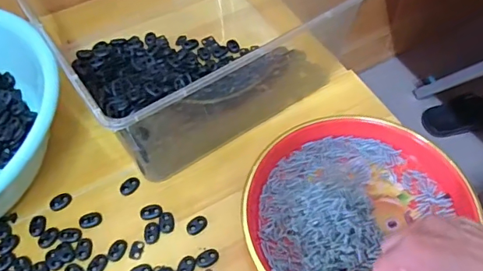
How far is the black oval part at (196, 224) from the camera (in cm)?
48.8
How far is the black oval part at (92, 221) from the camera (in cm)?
49.4
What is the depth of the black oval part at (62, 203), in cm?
50.7
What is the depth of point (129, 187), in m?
0.513
